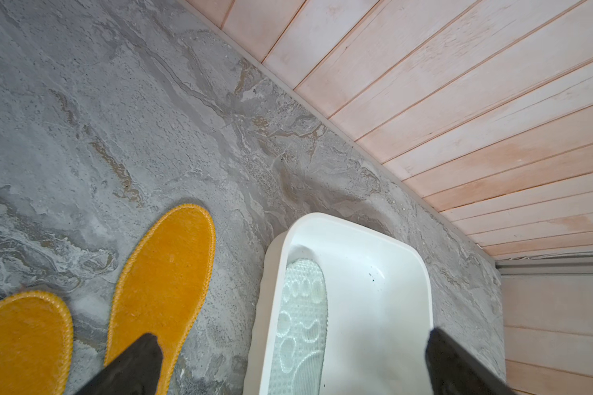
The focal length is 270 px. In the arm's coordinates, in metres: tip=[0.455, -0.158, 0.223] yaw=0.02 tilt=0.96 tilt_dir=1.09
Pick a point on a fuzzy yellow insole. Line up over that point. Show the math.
Fuzzy yellow insole: at (161, 288)
Going straight down, the gripper lands at: (174, 310)
Offset right in the image ~ -0.014 m
Offset up in the image ~ 0.018 m
Image right, in the arm's axes = (cos(yaw), sin(yaw)) = (cos(0.02), sin(0.02)) = (1.000, 0.020)
Image up, in the arm's axes = (-sin(yaw), cos(yaw)) = (-0.020, 1.000)
Move = offset right * image right + offset up * image up = -0.014 * (1.000, 0.020) + 0.018 * (-0.020, 1.000) = (-0.014, 0.018) m
Target = tip + move = (0.455, -0.158) + (-0.014, 0.018) = (0.441, -0.140) m
Distance to move = sqrt((-0.014)**2 + 0.018**2) = 0.023 m
Lined up before the move (within 0.02 m)? 0.023 >= 0.02, so no
